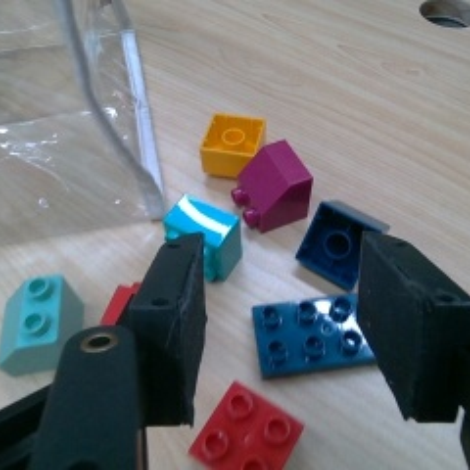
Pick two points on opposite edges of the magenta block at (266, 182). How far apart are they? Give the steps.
Actual span ≈ 3.9 cm
Edge pixels: (251, 160), (294, 221)
Span in the image = √((294 - 251)² + (221 - 160)²) = 75 px
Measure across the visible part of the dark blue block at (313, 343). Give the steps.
Actual span ≈ 2.9 cm
Edge pixels: (307, 300), (317, 368)
Span in the image = √((317 - 307)² + (368 - 300)²) = 69 px
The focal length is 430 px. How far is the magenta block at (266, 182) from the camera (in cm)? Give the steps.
Distance = focal length × actual span / span in the image = 430 × 3.9 / 75 = 22.4 cm
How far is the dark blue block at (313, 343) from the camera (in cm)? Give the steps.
Distance = focal length × actual span / span in the image = 430 × 2.9 / 69 = 18.1 cm
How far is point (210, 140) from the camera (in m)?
0.245
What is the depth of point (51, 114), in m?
0.290
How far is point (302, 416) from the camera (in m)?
0.176
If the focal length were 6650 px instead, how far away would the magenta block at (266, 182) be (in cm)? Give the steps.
Distance = focal length × actual span / span in the image = 6650 × 3.9 / 75 = 345.8 cm
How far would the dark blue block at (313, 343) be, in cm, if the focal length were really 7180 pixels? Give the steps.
Distance = focal length × actual span / span in the image = 7180 × 2.9 / 69 = 301.8 cm
